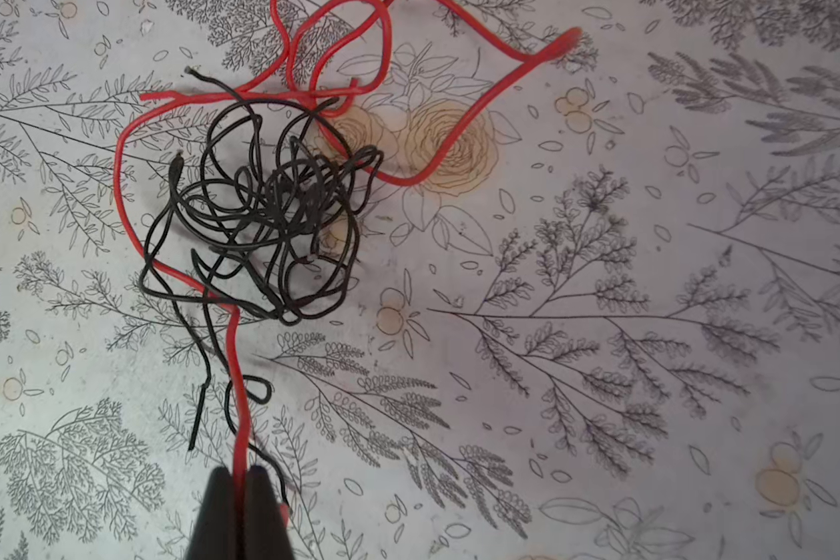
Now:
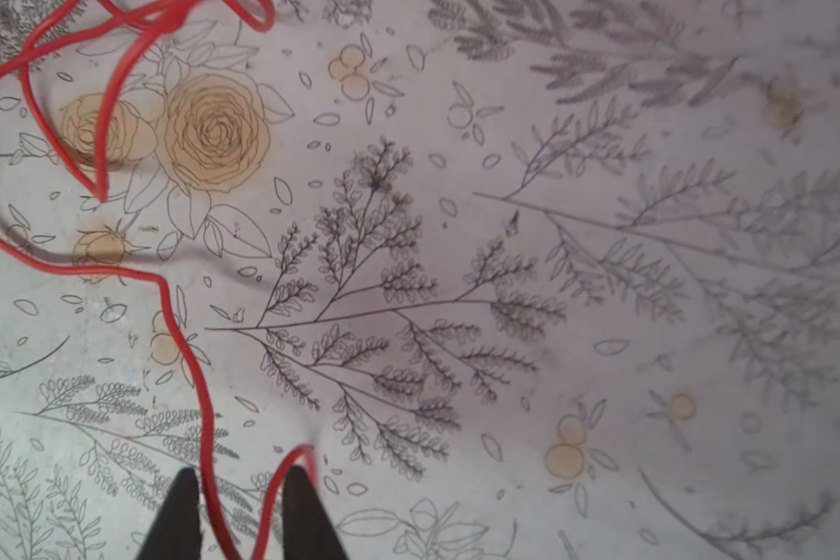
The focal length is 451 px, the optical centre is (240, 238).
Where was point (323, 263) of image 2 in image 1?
[540, 267]
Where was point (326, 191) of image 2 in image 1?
[547, 205]
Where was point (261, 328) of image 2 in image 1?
[478, 316]
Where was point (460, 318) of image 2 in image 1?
[671, 333]
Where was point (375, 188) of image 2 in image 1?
[593, 208]
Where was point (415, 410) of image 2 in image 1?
[622, 412]
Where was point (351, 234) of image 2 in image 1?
[568, 245]
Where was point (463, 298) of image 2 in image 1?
[674, 316]
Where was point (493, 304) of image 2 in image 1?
[705, 326]
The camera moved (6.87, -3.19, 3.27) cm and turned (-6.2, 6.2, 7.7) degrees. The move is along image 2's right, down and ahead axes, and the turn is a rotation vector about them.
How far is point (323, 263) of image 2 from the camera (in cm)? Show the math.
In image 1: (540, 267)
Lens distortion: small
Without the rotation = (540, 267) rotated by (6.2, -6.2, -7.7) degrees = (473, 183)
Shift in x = 473 - 323 = 150 px
Pixels from centre = 473 - 240 = 233 px
Depth = (focal length · move right - pixels from centre · move ahead) / shift = (451 · 6.87 - 233 · 3.27) / 150 = (3098.37 - 761.91) / 150 = 2336.46 / 150 = 15.6 cm
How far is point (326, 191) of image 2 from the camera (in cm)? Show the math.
In image 1: (547, 205)
Lens distortion: small
Without the rotation = (547, 205) rotated by (6.2, -6.2, -7.7) degrees = (475, 123)
Shift in x = 475 - 326 = 149 px
Pixels from centre = 475 - 240 = 235 px
Depth = (focal length · move right - pixels from centre · move ahead) / shift = (451 · 6.87 - 235 · 3.27) / 149 = (3098.37 - 768.45) / 149 = 2329.92 / 149 = 15.6 cm
